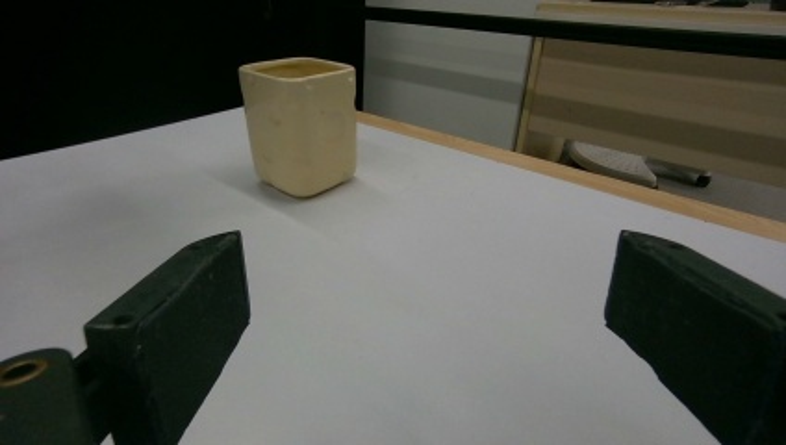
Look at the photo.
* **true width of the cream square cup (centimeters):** 9.7
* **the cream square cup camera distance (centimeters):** 31.7
